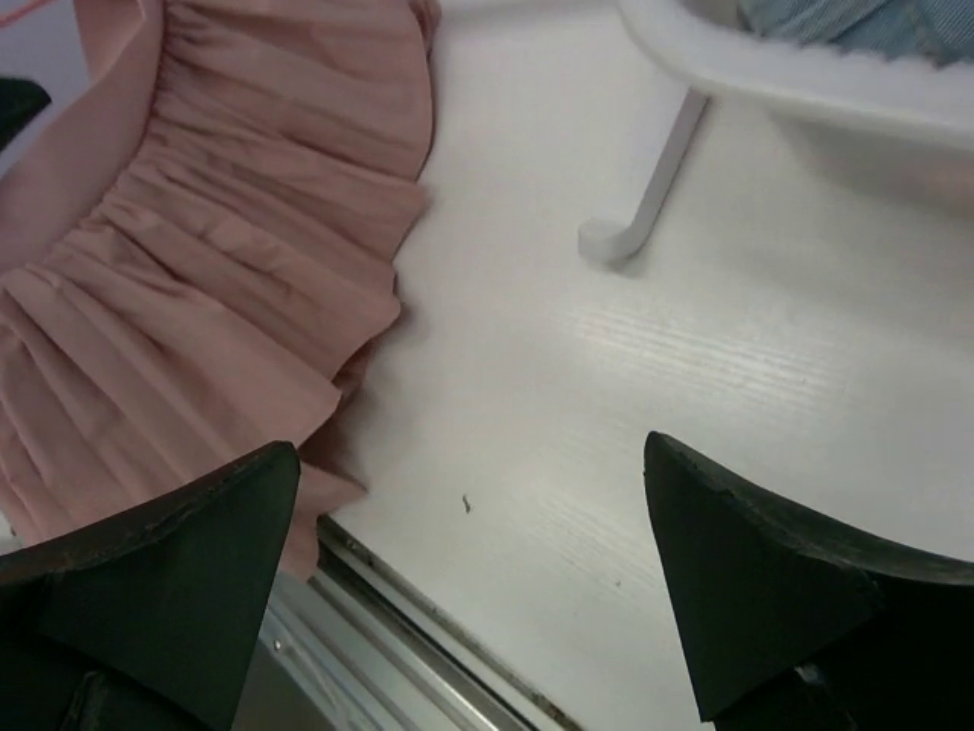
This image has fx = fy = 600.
Operator: If a hook dragged the laundry basket @ (884, 125) horizontally until it lined up with the picture's centre, would it move right or left?
Robot: Left.
Operator: If a printed copy of the photo were rotated by 180 degrees twice, where would the blue garment @ (935, 29) be, left or right?
Robot: Right.
